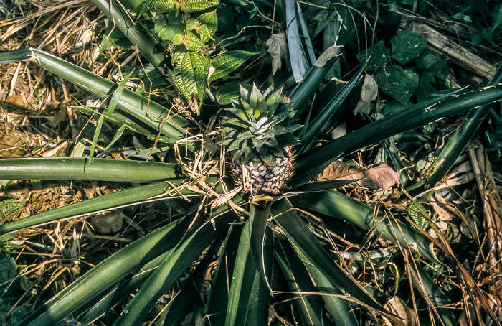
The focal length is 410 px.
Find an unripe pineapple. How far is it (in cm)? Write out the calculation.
Pixel: (260, 141)
Endpoints: (254, 85), (263, 192)
Span in the image = sqrt((263 - 254)^2 + (192 - 85)^2) = 107 px
Actual span ≈ 17.9 cm
Depth = focal length * actual span / span in the image = 410 * 17.9 / 107 = 68.6 cm
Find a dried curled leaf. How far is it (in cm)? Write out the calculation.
Pixel: (365, 175)
Endpoints: (320, 174), (399, 179)
Span in the image = sqrt((399 - 320)^2 + (179 - 174)^2) = 79 px
Actual span ≈ 15.3 cm
Depth = focal length * actual span / span in the image = 410 * 15.3 / 79 = 79.4 cm
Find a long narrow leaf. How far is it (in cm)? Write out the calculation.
Pixel: (365, 220)
Endpoints: (293, 197), (432, 247)
Span in the image = sqrt((432 - 293)^2 + (247 - 197)^2) = 148 px
Actual span ≈ 25.5 cm
Depth = focal length * actual span / span in the image = 410 * 25.5 / 148 = 70.6 cm
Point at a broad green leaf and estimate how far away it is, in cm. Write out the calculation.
Pixel: (316, 251)
Endpoints: (272, 205), (378, 310)
Span in the image = sqrt((378 - 272)^2 + (310 - 205)^2) = 149 px
Actual span ≈ 22.8 cm
Depth = focal length * actual span / span in the image = 410 * 22.8 / 149 = 62.7 cm
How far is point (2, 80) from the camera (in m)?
1.04
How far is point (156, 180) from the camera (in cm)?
75.8
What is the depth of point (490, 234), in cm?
79.9
